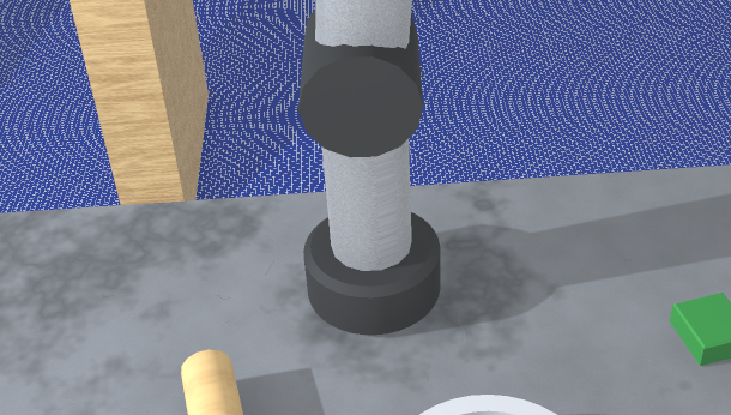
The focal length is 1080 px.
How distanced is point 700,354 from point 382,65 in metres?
0.218

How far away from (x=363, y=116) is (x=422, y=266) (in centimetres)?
10.6

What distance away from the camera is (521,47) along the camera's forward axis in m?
2.472

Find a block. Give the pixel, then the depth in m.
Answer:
(712, 329), 0.533 m

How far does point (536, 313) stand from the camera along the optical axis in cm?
56.7

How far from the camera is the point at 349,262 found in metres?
0.548

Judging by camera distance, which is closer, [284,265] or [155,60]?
[284,265]

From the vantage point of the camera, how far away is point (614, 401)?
0.521m

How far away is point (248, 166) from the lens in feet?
7.159

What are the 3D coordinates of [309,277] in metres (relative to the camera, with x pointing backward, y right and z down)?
(-0.558, -0.029, 0.036)

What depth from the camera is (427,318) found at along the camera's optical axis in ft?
1.866

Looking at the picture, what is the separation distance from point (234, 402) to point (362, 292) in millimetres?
84

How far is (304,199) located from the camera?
0.648 metres

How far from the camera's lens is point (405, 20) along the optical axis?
0.466m

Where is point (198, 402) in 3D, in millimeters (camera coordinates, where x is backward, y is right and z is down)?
(-503, -77, 90)

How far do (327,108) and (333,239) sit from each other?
0.097 m
